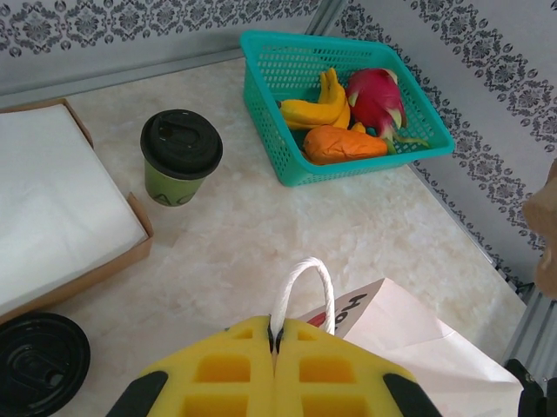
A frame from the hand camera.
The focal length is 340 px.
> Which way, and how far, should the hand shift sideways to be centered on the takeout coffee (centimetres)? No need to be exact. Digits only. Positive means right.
-10
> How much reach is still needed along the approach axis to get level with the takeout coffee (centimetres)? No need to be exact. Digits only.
27
